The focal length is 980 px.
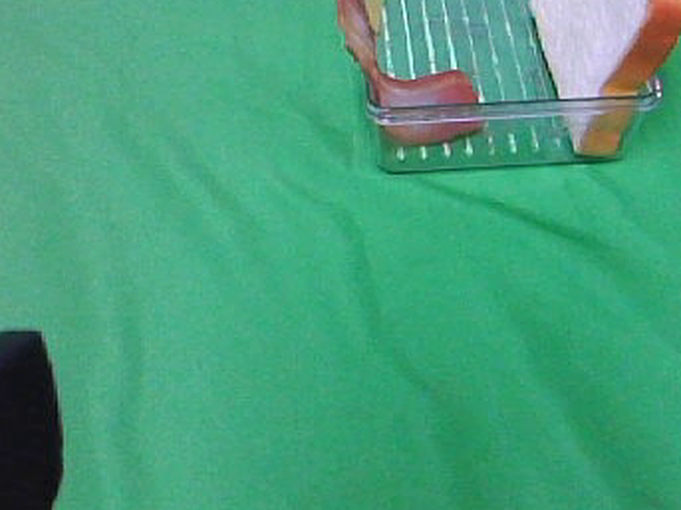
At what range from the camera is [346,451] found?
0.387 meters

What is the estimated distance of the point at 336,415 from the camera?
395 mm

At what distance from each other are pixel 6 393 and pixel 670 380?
33.3cm

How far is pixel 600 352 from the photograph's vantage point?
0.406 meters

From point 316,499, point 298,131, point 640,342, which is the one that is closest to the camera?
point 316,499

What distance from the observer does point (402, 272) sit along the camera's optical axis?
43.0cm

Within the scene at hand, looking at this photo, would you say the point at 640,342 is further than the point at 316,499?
Yes

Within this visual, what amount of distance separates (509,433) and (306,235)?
0.410ft

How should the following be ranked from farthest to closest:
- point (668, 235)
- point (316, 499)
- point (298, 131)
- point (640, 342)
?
point (298, 131) → point (668, 235) → point (640, 342) → point (316, 499)

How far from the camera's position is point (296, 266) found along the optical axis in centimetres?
43.4

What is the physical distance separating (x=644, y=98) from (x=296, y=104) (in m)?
0.170

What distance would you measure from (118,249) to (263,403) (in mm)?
99

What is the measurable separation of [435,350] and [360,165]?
10.3 centimetres

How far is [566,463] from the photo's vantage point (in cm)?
38.1

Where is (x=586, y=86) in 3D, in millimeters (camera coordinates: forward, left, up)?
(444, -115, 78)

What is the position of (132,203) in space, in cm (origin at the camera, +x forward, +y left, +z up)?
(45.5, 9.3, 2.4)

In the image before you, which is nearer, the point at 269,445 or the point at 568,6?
the point at 269,445

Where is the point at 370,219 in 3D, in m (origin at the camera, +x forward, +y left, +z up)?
(0.447, -0.013, 0.016)

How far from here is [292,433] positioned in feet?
1.287

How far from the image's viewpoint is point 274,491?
38.0cm

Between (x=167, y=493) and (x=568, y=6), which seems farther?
(x=568, y=6)

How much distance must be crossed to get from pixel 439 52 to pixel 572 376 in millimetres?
191

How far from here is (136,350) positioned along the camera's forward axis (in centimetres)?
41.4
